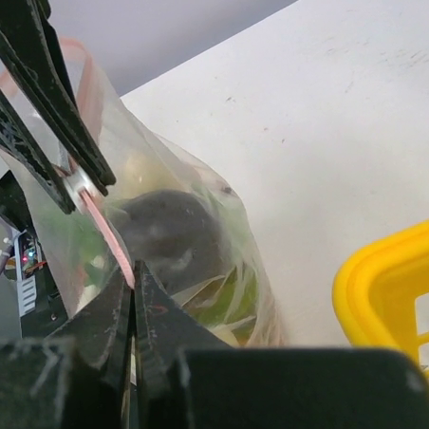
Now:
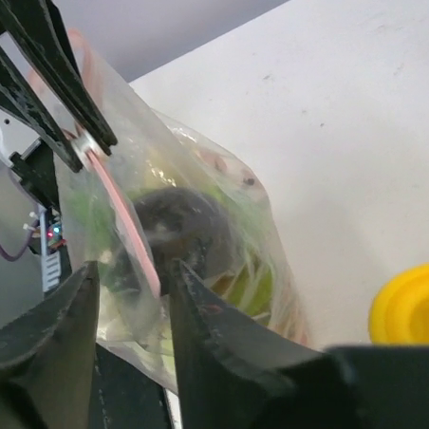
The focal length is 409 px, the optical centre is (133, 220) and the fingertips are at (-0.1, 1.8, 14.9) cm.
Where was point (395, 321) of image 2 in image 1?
[355, 295]
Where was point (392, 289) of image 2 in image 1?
[350, 267]
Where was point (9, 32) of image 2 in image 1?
out of view
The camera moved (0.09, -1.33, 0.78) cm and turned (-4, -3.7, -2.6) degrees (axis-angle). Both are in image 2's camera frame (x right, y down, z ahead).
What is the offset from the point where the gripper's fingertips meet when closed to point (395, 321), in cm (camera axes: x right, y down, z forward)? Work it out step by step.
Same point in image 1: (355, 295)
Lens distortion: small
With the camera's turn undone = (355, 295) rotated by (4, 3.7, 2.6) degrees = (385, 279)
Disparity in y = 279 - 321 = -42 px
Pixels from centre = 279 - 220 = 59 px
Depth = (focal length × move down - pixels from centre × move ahead) / disparity = (409 × (-1.33) - 59 × 0.78) / (-42) = (-543.97 - 46.02) / (-42) = -589.99 / (-42) = 14.0 cm
Right of the camera = (x - centre x) × depth / focal length = (395 - 133) × 14.0 / 409 = 9.0 cm
Down from the camera = (y - centre y) × depth / focal length = (321 - 220) × 14.0 / 409 = 3.5 cm
From the fingertips = (right, down, depth) - fingertips = (9.0, 3.5, 14.0) - (-0.1, 1.8, 14.9) = (9.1, 1.7, -0.9) cm
Between the fingers? no
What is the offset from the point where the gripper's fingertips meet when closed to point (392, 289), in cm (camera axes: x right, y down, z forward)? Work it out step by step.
Same point in image 1: (350, 267)
Lens distortion: small
With the camera's turn undone = (350, 267) rotated by (4, 3.7, 2.6) degrees = (382, 250)
Disparity in y = 250 - 289 = -39 px
Pixels from centre = 250 - 220 = 30 px
Depth = (focal length × move down - pixels from centre × move ahead) / disparity = (409 × (-1.33) - 30 × 0.78) / (-39) = (-543.97 - 23.4) / (-39) = -567.37 / (-39) = 14.5 cm
Right of the camera = (x - centre x) × depth / focal length = (392 - 133) × 14.5 / 409 = 9.2 cm
Down from the camera = (y - centre y) × depth / focal length = (289 - 220) × 14.5 / 409 = 2.4 cm
From the fingertips = (right, down, depth) - fingertips = (9.2, 2.4, 14.5) - (-0.1, 1.8, 14.9) = (9.3, 0.6, -0.4) cm
Between the fingers? no
